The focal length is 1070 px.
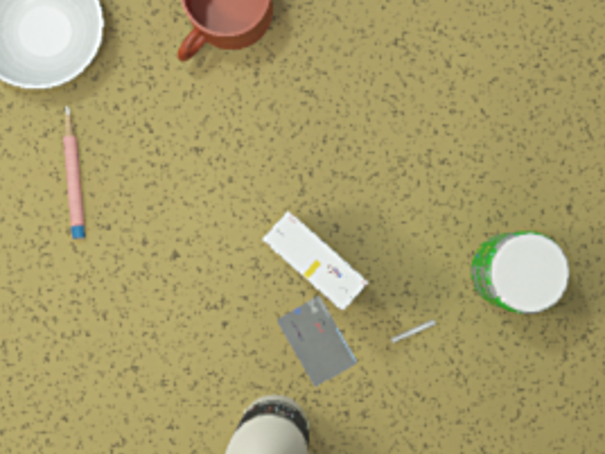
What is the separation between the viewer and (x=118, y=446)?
118.2 cm

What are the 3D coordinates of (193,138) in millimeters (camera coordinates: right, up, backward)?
(-117, 96, -1188)

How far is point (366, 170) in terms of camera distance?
3.885ft

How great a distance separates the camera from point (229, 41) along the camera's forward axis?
114.2 cm

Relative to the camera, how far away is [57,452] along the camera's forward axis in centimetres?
118.3

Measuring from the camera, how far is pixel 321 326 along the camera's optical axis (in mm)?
1180

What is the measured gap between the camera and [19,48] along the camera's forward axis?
1.188 m

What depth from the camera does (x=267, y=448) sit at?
3.132 feet

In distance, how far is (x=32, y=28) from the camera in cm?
118.9

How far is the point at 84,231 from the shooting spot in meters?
1.179
